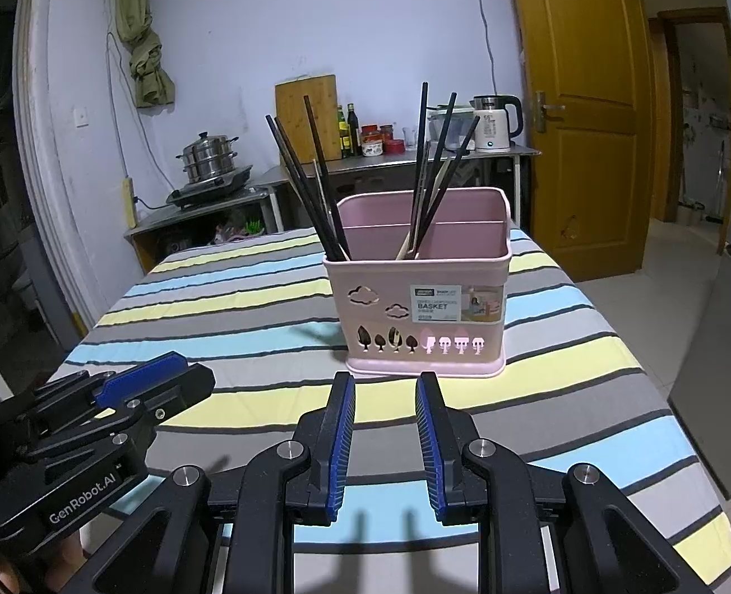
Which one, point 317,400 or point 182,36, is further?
point 182,36

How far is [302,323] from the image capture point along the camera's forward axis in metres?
0.39

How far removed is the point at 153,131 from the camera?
147.9 cm

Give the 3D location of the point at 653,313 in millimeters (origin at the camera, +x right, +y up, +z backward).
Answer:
(1429, -84, -1275)

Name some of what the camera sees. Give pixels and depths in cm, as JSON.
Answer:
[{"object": "cloth", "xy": [217, 313], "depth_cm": 45.3}]

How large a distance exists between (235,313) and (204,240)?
1232mm

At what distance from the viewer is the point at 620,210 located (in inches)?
55.91

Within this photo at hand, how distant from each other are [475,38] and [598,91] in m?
0.67

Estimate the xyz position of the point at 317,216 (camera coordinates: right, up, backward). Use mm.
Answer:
(-39, 65, -271)

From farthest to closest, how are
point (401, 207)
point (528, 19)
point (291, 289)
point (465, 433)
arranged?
point (528, 19), point (291, 289), point (401, 207), point (465, 433)

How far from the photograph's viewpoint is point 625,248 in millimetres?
1533

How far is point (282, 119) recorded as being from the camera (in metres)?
1.52

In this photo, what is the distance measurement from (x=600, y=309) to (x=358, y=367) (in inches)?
62.04

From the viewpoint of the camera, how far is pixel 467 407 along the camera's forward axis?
25.3 centimetres

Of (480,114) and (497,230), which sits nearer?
(497,230)

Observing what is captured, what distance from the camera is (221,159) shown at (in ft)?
4.47

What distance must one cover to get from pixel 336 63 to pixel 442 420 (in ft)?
5.84

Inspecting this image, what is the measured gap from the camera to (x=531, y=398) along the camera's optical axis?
0.24m
